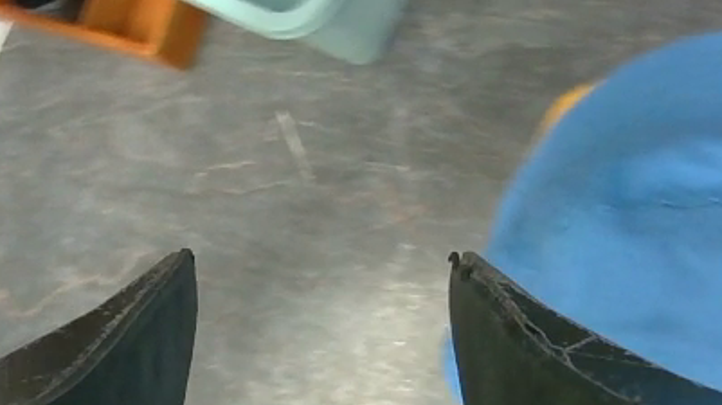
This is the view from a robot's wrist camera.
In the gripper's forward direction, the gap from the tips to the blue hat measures 5.5cm.
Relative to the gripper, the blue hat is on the right.
